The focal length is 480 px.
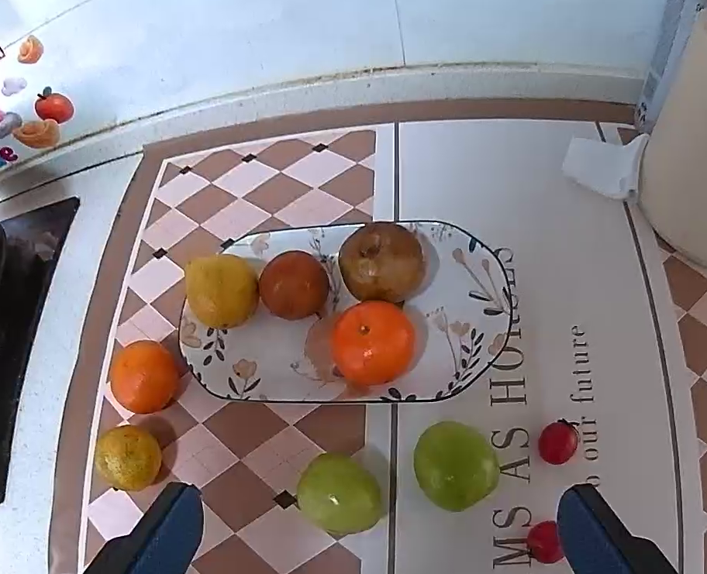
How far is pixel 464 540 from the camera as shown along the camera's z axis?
0.987ft

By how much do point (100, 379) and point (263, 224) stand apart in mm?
229

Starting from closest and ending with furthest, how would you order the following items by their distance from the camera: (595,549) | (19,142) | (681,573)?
(595,549)
(681,573)
(19,142)

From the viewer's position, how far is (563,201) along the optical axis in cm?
42.7

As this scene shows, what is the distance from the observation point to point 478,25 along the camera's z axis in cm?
43.8

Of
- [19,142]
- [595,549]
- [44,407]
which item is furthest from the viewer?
[19,142]

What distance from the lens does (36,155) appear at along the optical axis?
59.2 centimetres

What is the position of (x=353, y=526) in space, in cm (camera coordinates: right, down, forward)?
(-0.2, 15.7, 28.7)

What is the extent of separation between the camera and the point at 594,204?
419mm

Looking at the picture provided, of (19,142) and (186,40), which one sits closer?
(186,40)

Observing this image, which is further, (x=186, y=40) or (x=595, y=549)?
(x=186, y=40)

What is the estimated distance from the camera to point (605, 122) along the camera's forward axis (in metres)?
0.470

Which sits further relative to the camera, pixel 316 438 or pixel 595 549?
pixel 316 438

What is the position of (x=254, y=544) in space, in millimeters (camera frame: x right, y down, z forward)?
(-80, 196, 326)

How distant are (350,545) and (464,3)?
505 millimetres

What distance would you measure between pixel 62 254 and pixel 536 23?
613 mm

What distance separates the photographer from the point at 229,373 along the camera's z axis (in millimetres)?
388

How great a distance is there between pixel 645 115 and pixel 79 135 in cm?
71.0

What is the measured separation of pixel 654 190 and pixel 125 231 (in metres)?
0.561

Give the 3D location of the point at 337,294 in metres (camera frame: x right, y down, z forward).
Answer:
(-0.014, 0.007, 0.410)

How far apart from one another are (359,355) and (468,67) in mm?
354

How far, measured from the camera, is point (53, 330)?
1.562 feet

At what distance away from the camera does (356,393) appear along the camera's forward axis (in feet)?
1.144
